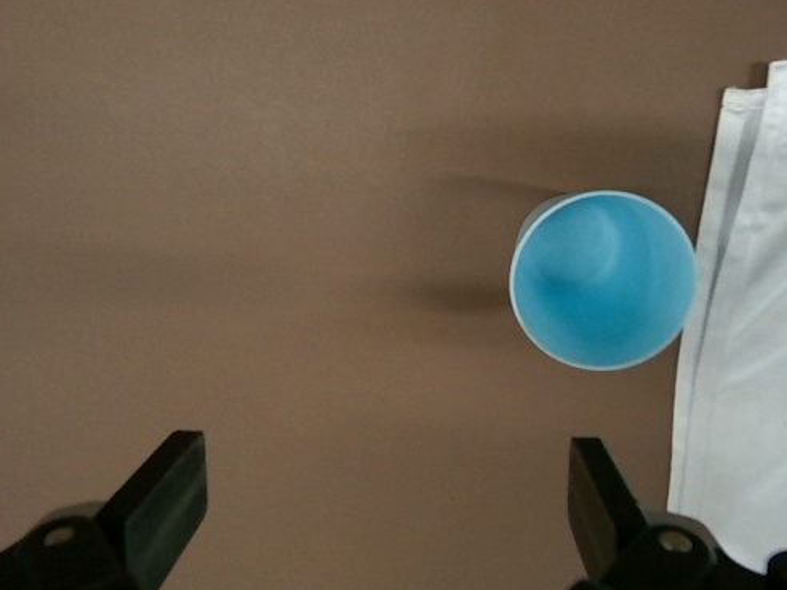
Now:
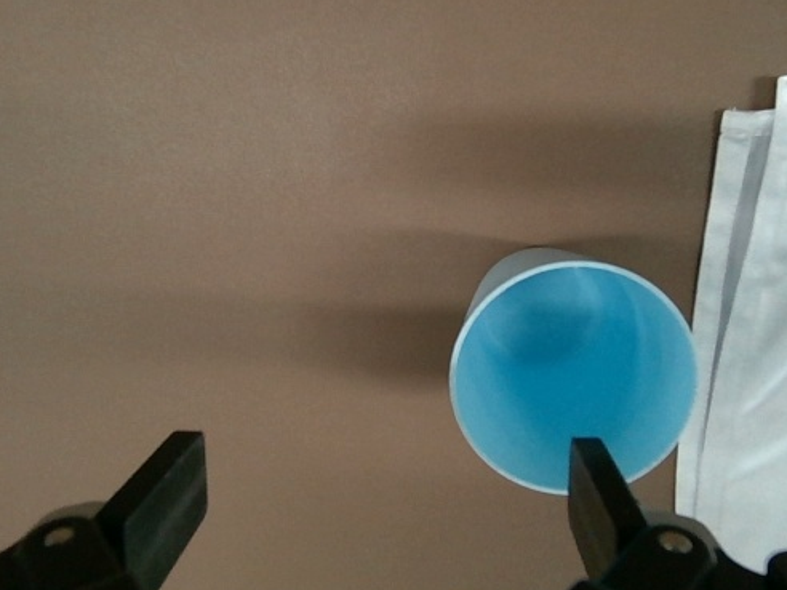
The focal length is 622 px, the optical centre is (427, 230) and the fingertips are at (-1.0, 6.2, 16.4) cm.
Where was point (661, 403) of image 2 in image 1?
[667, 308]
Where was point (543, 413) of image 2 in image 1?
[575, 324]
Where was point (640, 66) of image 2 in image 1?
[659, 50]
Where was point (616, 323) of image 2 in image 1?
[633, 254]
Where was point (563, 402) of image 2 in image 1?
[590, 316]
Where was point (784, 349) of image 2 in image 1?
[767, 283]
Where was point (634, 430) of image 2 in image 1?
[646, 329]
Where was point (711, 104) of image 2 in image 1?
[715, 83]
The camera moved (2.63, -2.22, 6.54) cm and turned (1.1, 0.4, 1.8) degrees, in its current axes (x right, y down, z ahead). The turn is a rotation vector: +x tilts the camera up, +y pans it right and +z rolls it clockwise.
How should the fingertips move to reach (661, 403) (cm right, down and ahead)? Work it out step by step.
Same point in image 1: (667, 308)
Lens distortion: small
Without the rotation = (667, 308) rotated by (-1.1, -0.4, -1.8) degrees = (665, 312)
Disparity in y = 312 − 403 = -91 px
Pixels from centre = 312 − 230 = 82 px
Depth = (focal length × move down − pixels from centre × move ahead) ÷ disparity = (622 × (-2.22) − 82 × 6.54) ÷ (-91) = (-1380.84 − 536.28) ÷ (-91) = -1917.12 ÷ (-91) = 21.1 cm
Right of the camera = (x − centre x) × depth ÷ focal length = (661 − 427) × 21.1 ÷ 622 = 7.9 cm
Down from the camera = (y − centre y) × depth ÷ focal length = (403 − 230) × 21.1 ÷ 622 = 5.9 cm
From the fingertips = (right, down, depth) − fingertips = (7.9, 5.9, 21.1) − (-1.0, 6.2, 16.4) = (8.9, -0.3, 4.7) cm
Between the fingers? no
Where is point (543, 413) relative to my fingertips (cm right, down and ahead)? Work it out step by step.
Same point in image 1: (575, 324)
Lens distortion: small
Without the rotation = (575, 324) rotated by (-1.1, -0.4, -1.8) degrees = (574, 331)
Disparity in y = 331 − 413 = -82 px
Pixels from centre = 331 − 230 = 101 px
Depth = (focal length × move down − pixels from centre × move ahead) ÷ disparity = (622 × (-2.22) − 101 × 6.54) ÷ (-82) = (-1380.84 − 660.54) ÷ (-82) = -2041.38 ÷ (-82) = 24.9 cm
Right of the camera = (x − centre x) × depth ÷ focal length = (543 − 427) × 24.9 ÷ 622 = 4.6 cm
Down from the camera = (y − centre y) × depth ÷ focal length = (413 − 230) × 24.9 ÷ 622 = 7.3 cm
From the fingertips = (right, down, depth) − fingertips = (4.6, 7.3, 24.9) − (-1.0, 6.2, 16.4) = (5.6, 1.1, 8.5) cm
Between the fingers? no
